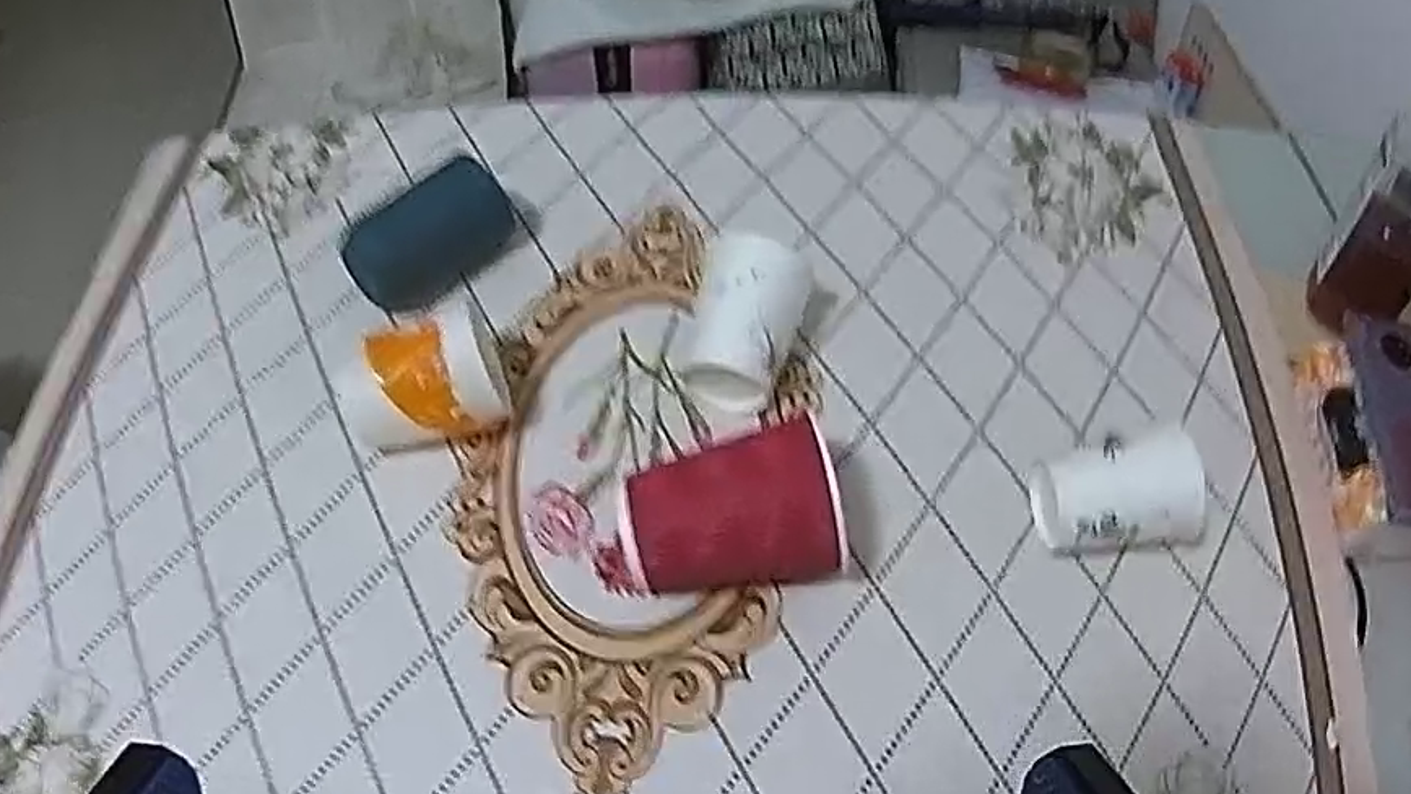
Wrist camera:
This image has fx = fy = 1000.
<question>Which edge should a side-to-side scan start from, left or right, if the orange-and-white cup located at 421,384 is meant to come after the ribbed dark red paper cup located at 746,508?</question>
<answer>Right</answer>
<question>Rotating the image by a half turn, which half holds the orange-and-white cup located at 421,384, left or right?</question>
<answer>Right</answer>
